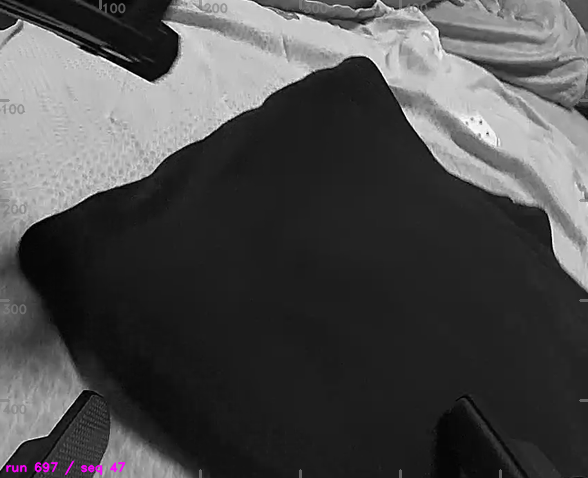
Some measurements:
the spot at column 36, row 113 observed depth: 18.4 centimetres
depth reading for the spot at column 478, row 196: 23.8 centimetres
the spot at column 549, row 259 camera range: 22.7 centimetres
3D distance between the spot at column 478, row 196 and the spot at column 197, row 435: 20.9 centimetres
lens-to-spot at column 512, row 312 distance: 16.6 centimetres
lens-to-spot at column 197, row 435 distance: 9.8 centimetres
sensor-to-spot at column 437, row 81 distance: 39.5 centimetres
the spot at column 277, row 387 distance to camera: 11.0 centimetres
